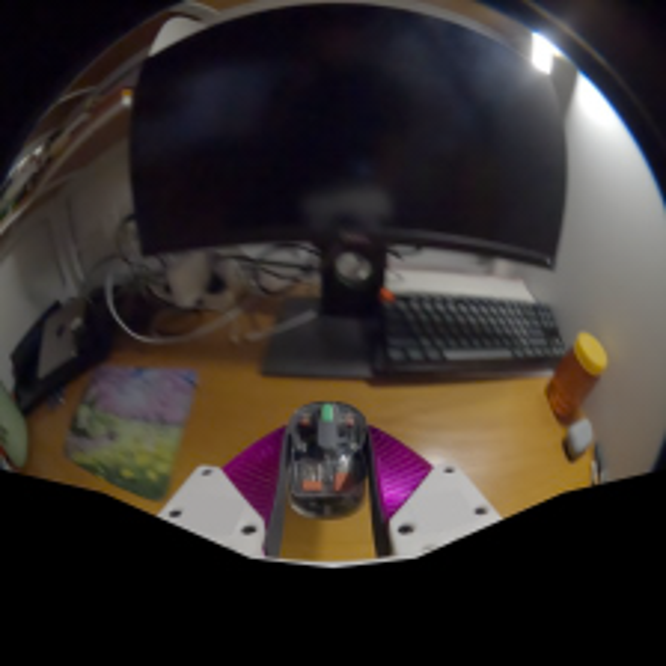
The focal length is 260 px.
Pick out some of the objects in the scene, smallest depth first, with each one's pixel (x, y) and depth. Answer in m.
1. black keyboard: [426, 334], 0.335 m
2. white cable: [307, 316], 0.435 m

